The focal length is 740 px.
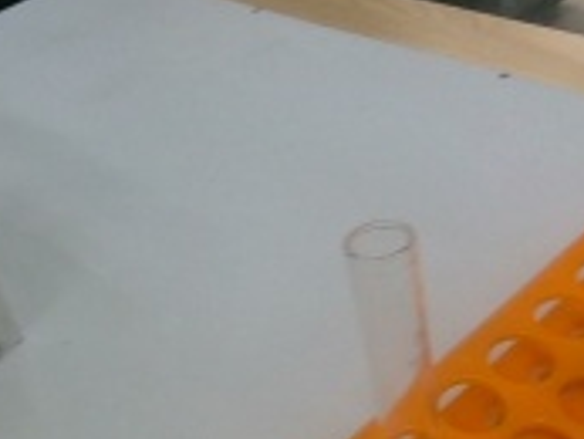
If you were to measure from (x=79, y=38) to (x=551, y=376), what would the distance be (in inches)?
17.52

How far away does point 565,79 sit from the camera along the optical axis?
1.525 ft

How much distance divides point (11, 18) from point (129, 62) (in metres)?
0.16

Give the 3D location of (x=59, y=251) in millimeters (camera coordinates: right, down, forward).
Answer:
(-114, 16, 351)

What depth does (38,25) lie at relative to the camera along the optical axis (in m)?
0.58

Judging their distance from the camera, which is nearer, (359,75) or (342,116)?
(342,116)

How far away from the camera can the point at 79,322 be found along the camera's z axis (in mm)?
312

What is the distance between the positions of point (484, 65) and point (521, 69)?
2.3 cm

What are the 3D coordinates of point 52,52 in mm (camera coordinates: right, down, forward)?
(-175, -121, 533)

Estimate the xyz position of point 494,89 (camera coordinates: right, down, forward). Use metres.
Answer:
(0.111, -0.071, 0.427)

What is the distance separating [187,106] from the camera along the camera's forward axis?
0.45 m

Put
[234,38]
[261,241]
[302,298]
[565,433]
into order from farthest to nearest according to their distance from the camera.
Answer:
[234,38]
[261,241]
[302,298]
[565,433]

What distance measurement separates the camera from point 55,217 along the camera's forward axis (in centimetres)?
37.5

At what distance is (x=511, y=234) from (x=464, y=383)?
0.13m

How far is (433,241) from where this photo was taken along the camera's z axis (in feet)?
1.08

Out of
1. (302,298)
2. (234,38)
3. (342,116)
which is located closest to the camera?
(302,298)

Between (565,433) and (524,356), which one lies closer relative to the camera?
(565,433)

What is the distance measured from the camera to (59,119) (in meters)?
0.46

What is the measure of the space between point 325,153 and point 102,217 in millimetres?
121

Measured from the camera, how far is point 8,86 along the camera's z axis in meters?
0.50

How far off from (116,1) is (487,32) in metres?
0.29

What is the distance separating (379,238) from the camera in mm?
160

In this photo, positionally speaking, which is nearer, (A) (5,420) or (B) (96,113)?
(A) (5,420)
